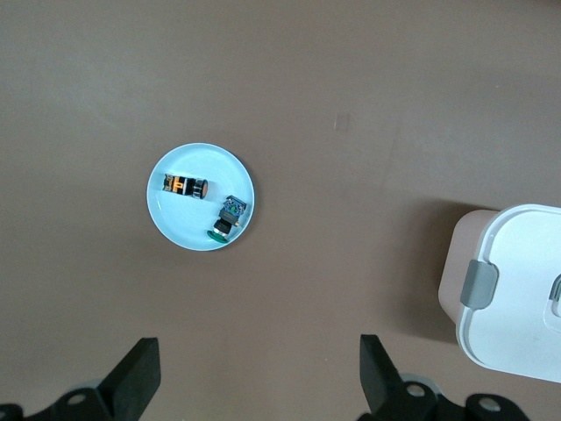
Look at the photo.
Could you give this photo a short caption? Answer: Robot's view of a sparse tabletop
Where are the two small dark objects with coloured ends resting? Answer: They are both on the round pale blue plate.
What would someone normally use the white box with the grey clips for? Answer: Storing or carrying things
Next target the point at <185, 185>: what gripper-frame move gets the fingertips there? Answer: 15.3 cm to the left; 7.5 cm up; 40.6 cm forward.
What's the approach distance from the fingertips to the white lidded box at <517, 289>? Answer: Approx. 28.1 cm.
From the wrist camera view, is the white lidded box at <517, 289> on the gripper's left side? Return a boolean. Answer: False
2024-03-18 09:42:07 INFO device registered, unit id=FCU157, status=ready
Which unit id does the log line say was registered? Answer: The registered unit id is FCU157.
